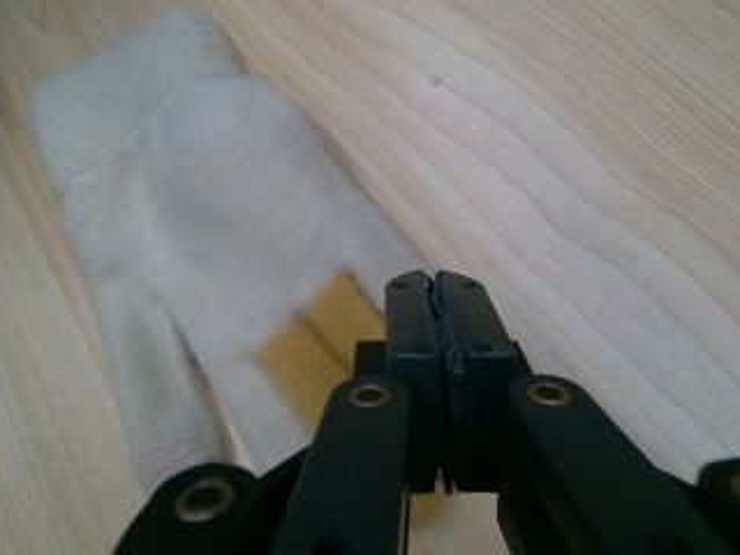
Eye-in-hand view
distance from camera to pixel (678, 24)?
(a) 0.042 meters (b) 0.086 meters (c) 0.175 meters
c
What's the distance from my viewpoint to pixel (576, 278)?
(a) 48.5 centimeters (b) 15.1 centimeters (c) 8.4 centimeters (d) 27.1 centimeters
b
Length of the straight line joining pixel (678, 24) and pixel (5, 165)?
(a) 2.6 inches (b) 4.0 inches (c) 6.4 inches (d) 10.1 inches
d
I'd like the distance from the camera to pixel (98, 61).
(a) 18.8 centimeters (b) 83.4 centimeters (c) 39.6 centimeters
a
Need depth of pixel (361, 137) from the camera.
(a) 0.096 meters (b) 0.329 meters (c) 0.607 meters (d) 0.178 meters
d
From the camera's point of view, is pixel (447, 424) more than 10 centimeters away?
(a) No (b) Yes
a
